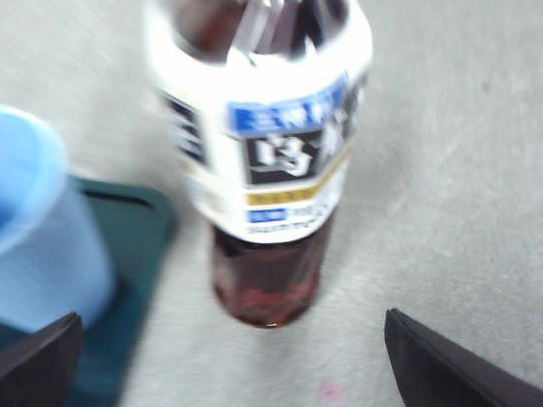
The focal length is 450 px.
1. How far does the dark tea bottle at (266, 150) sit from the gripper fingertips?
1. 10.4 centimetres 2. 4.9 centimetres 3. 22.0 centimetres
2
